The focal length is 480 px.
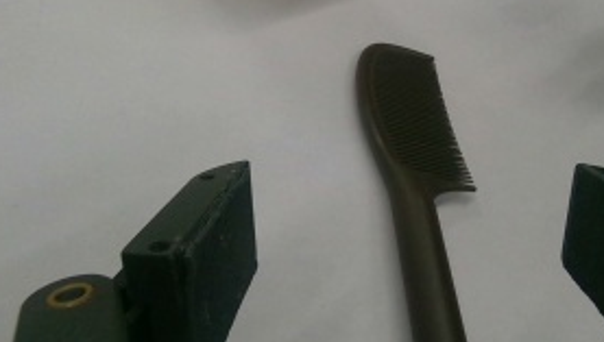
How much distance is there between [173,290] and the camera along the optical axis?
0.234 ft

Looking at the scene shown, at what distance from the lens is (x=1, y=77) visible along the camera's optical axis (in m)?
0.210

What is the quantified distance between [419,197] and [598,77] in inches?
8.52

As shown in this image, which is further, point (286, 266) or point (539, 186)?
point (539, 186)

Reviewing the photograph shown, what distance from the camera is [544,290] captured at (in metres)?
0.198

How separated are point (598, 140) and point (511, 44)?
0.091 meters

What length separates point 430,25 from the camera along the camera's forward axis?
0.310 meters

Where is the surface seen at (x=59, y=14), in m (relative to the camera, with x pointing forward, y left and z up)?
(0.240, 0.112, 0.073)

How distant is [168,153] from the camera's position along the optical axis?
0.667 ft

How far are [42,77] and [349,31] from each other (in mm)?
160

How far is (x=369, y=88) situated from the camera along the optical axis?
0.244 meters

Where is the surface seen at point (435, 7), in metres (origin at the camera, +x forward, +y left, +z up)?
(0.324, -0.093, 0.114)

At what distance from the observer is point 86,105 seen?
20.9 cm

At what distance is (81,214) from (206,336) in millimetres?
118

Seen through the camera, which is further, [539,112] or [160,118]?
[539,112]

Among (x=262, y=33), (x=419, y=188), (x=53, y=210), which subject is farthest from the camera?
(x=262, y=33)

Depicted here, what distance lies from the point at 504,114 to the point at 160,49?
19.1cm

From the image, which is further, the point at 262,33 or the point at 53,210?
the point at 262,33

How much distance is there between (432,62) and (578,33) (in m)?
0.159

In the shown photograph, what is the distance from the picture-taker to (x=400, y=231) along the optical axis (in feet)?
0.629

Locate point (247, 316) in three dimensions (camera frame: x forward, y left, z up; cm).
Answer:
(16.7, 1.8, -5.1)

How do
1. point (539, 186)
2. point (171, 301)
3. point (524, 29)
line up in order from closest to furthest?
point (171, 301)
point (539, 186)
point (524, 29)

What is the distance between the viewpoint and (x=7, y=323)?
0.152m
